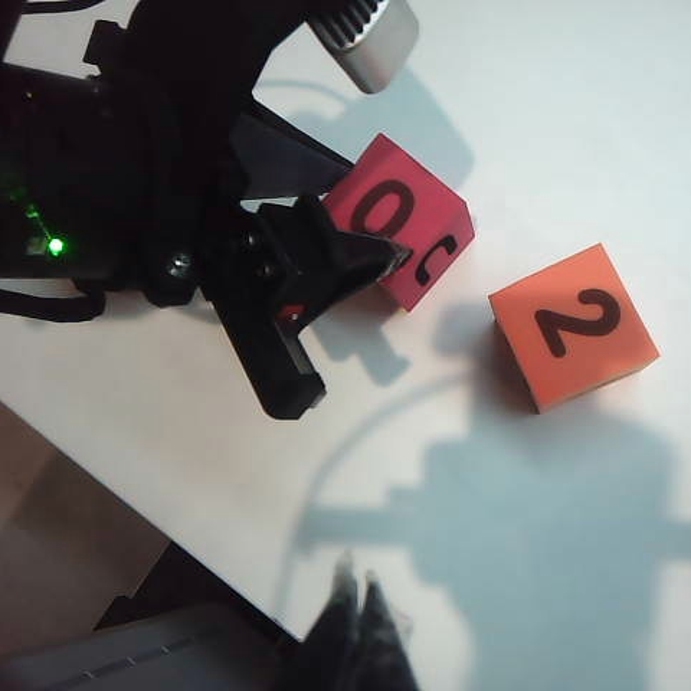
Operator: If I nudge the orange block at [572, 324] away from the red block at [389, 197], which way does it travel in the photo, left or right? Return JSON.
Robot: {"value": "right"}
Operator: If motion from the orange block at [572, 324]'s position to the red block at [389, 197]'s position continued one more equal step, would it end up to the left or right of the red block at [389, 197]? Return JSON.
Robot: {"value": "left"}
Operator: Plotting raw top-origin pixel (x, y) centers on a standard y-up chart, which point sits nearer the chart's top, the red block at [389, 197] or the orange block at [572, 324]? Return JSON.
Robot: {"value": "the orange block"}
